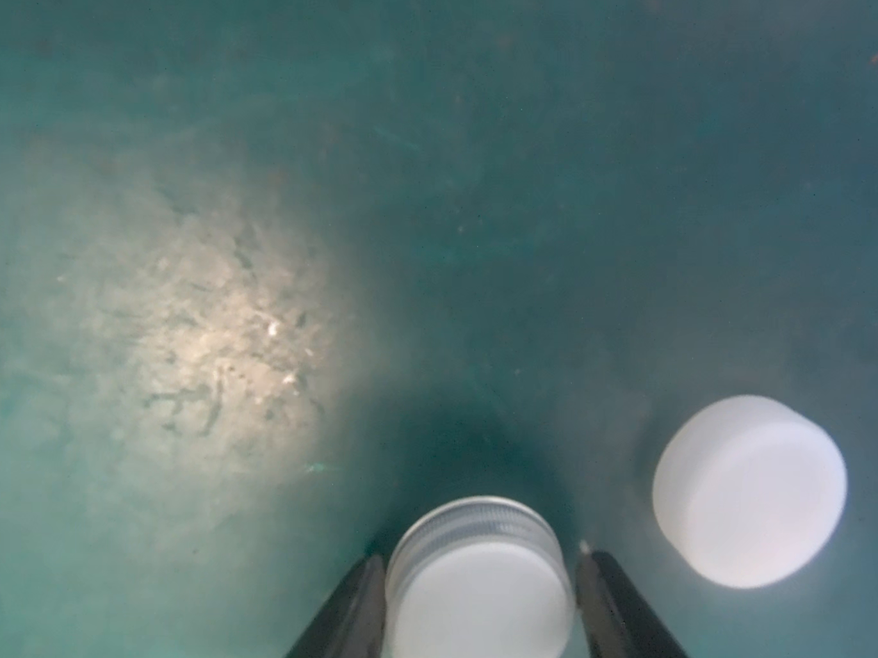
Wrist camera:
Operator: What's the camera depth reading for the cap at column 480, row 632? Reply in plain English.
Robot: That's 83 mm.
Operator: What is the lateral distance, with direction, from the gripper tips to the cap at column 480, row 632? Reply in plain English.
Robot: Approximately 1 mm to the right.
